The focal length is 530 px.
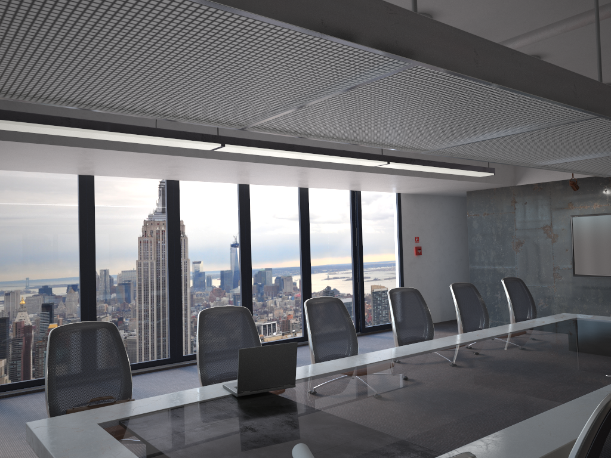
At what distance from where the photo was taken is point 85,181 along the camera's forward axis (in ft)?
21.7

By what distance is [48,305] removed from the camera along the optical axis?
20.7 feet

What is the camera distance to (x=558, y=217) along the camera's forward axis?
8557 millimetres

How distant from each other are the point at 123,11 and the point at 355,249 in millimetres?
8008

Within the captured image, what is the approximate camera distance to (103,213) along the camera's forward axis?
676 centimetres

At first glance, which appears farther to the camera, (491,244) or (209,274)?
(491,244)

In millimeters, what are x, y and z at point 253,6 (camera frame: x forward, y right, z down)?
(1591, -157, -670)

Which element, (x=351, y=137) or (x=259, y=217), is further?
(x=259, y=217)

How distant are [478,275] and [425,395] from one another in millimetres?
7237

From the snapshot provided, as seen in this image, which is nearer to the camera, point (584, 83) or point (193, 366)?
point (584, 83)

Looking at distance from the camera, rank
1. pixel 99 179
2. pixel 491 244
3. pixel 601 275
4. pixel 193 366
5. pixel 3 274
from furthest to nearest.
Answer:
pixel 491 244
pixel 601 275
pixel 193 366
pixel 99 179
pixel 3 274

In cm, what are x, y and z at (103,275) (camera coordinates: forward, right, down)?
(673, -257, 59)

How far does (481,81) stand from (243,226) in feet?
19.6

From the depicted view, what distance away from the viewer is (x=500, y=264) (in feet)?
30.7

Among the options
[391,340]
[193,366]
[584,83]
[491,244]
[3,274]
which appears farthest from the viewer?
[491,244]

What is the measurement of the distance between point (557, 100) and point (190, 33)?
193 centimetres

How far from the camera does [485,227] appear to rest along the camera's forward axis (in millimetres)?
9608

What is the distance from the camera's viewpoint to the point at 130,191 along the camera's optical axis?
22.9 ft

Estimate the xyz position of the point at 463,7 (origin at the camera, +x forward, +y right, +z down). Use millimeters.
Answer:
(3973, 1190, -1664)

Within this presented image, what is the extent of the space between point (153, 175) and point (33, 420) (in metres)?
3.01

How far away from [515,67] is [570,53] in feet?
10.2

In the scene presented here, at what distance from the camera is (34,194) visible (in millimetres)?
6284

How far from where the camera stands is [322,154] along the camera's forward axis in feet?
16.7
